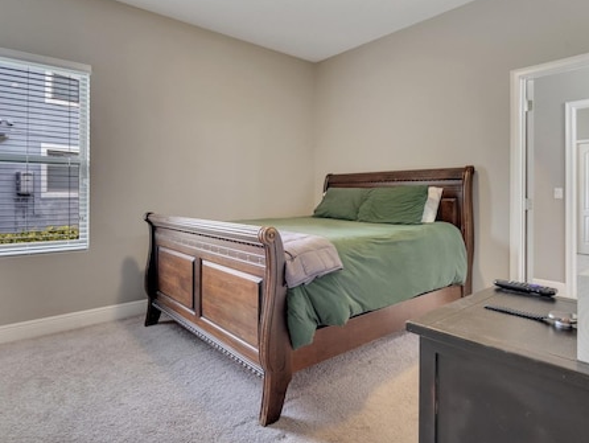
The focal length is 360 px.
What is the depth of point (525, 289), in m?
1.242
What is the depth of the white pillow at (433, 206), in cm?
312.3
